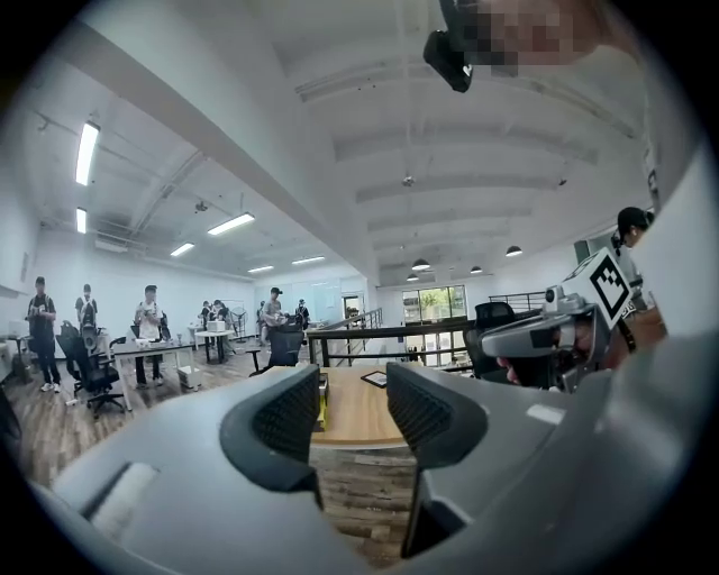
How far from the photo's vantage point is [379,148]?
239.0cm

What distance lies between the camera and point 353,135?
83.75 inches

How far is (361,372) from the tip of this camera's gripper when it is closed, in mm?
1185

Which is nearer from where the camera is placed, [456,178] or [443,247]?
[456,178]

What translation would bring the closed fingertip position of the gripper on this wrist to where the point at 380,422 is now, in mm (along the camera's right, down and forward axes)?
(88, 496, 451)

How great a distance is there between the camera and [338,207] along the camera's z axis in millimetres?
2618

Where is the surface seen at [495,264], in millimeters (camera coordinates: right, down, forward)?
(5830, -867, 5853)

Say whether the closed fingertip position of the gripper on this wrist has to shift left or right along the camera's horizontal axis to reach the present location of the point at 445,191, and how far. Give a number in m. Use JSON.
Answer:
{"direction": "right", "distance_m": 2.222}

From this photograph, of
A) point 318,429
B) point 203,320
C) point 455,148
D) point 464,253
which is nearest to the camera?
point 318,429

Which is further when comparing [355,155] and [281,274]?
[281,274]

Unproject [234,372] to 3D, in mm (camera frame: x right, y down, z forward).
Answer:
(-2514, 1804, 2823)

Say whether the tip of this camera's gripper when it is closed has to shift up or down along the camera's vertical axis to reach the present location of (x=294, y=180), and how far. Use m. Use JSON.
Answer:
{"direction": "up", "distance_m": 0.993}

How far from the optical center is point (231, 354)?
4152mm

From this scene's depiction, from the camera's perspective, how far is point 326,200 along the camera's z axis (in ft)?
6.80

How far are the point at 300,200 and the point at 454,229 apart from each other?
5.81m

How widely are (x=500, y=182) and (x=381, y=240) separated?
4142 mm

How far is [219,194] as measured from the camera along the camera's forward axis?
2.78 meters

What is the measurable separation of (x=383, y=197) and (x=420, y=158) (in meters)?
1.24

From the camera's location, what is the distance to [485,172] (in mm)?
2864

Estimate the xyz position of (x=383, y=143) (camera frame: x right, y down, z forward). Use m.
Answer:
(0.455, -2.352, 2.292)

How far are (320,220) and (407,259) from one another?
17.775 feet

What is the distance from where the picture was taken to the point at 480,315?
1.10m

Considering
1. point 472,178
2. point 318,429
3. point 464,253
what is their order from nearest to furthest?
point 318,429
point 472,178
point 464,253

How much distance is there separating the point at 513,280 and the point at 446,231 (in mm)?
3677

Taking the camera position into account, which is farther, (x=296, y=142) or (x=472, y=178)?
(x=472, y=178)

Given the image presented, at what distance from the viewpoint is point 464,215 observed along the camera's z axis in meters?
4.54

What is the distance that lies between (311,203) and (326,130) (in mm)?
1522
